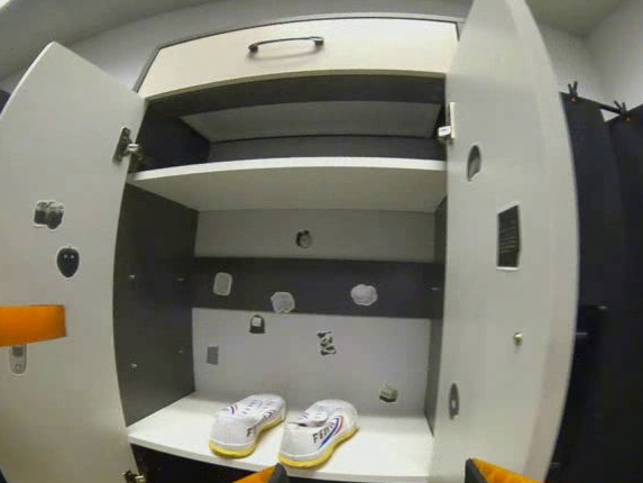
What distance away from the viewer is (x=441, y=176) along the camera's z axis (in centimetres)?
47.2

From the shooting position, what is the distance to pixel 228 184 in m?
0.571

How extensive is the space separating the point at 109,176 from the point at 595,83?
1.824 metres

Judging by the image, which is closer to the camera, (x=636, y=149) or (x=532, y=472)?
(x=532, y=472)

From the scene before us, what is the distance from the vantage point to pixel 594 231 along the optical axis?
26.07 inches

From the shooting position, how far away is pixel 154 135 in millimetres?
576

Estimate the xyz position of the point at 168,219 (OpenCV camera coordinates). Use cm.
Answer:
(-29.9, -5.8, 65.5)

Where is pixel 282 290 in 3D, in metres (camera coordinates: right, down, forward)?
(-0.081, 0.110, 0.713)

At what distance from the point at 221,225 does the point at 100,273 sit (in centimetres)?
33.0

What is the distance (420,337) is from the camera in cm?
65.6

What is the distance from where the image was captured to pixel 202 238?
75.7 cm

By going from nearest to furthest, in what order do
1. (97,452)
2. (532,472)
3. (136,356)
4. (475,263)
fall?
(532,472), (475,263), (97,452), (136,356)

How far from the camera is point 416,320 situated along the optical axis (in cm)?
66.3

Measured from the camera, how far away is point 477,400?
0.220 m

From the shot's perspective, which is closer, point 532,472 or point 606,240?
point 532,472

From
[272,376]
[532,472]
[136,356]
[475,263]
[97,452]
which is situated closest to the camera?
[532,472]

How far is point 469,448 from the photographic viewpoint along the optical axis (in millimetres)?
217

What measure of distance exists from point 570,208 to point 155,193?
0.639 meters

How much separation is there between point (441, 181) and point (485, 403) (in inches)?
14.68

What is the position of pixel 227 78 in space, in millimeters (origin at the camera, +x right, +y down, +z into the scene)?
(-157, -300, 502)

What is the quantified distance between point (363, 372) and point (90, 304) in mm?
521

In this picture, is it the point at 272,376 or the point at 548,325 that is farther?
the point at 272,376

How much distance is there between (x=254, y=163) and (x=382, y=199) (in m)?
0.239
